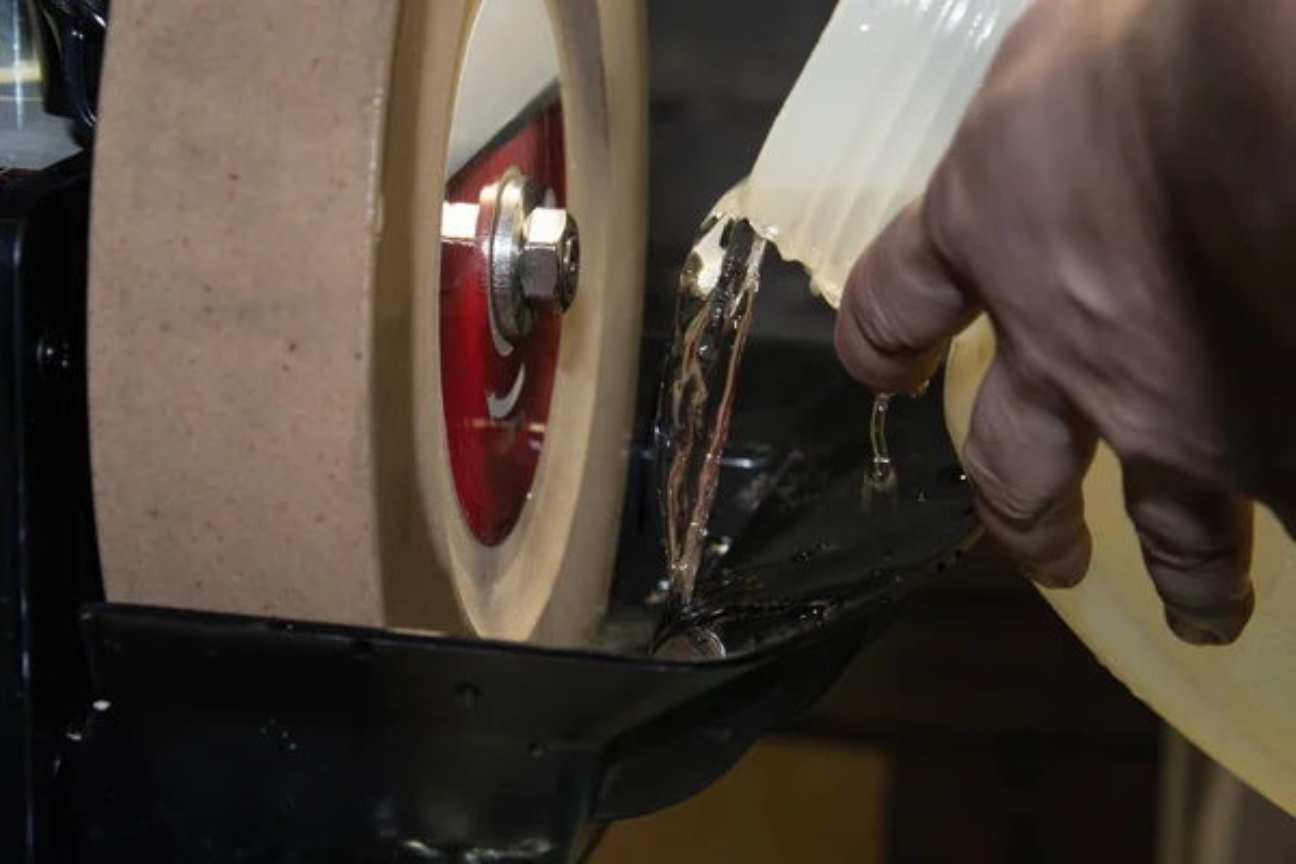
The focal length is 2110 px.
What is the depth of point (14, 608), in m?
0.36
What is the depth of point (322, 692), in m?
0.35
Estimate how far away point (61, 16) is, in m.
0.39
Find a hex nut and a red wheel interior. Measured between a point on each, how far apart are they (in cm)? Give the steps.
Hex nut: pixel (549, 258), depth ≈ 42.7 cm
Red wheel interior: pixel (476, 359), depth ≈ 43.6 cm
Gap in the image plane ≈ 2.5 cm
Depth gap = 43.6 - 42.7 = 0.9 cm
Distance = √(gap in the image plane² + depth gap²) = √(2.5² + 0.9²) = 2.7 cm
